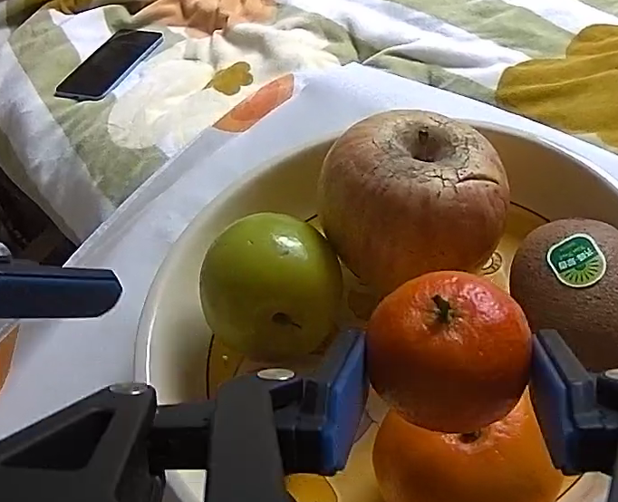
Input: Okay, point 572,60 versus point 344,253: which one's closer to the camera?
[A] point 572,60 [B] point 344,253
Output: [B] point 344,253
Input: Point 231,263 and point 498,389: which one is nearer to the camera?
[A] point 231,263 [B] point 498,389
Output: [B] point 498,389
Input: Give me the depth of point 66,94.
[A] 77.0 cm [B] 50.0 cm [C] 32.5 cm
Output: [A] 77.0 cm
